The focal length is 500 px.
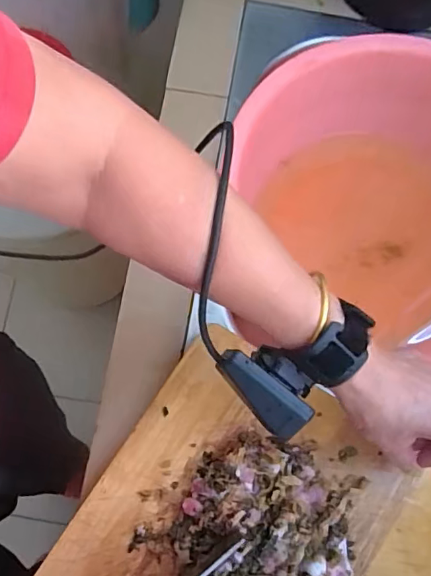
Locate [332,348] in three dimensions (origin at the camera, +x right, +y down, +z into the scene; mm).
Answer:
(70, 39, 300)

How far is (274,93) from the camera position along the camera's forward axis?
59.3 cm

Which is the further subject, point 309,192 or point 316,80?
point 309,192

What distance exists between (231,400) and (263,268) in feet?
0.512

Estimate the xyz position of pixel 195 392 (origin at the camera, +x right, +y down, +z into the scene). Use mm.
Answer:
(-16, 91, 411)

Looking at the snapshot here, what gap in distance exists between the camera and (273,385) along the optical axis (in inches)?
12.45

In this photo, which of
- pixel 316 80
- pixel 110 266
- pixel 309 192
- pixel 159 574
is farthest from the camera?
pixel 110 266

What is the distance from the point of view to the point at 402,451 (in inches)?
13.56

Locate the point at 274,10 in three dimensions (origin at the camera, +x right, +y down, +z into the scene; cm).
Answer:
(6.3, -29.0, 61.1)

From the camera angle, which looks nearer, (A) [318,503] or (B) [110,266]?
(A) [318,503]

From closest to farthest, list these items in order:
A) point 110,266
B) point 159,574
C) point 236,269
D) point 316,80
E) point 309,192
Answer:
point 236,269, point 159,574, point 316,80, point 309,192, point 110,266

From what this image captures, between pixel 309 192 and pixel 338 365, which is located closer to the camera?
pixel 338 365

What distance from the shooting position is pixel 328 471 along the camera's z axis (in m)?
0.393

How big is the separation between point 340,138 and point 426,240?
15.8cm

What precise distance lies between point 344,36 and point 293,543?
51.2 centimetres

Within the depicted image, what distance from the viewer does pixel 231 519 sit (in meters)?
0.358

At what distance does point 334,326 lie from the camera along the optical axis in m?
0.300

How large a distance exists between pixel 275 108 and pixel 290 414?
39.7cm

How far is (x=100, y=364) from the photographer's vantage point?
3.962ft

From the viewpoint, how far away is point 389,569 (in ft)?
1.203

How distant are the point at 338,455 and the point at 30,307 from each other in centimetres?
97.3

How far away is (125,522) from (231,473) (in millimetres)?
94

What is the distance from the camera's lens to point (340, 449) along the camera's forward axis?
1.318 feet
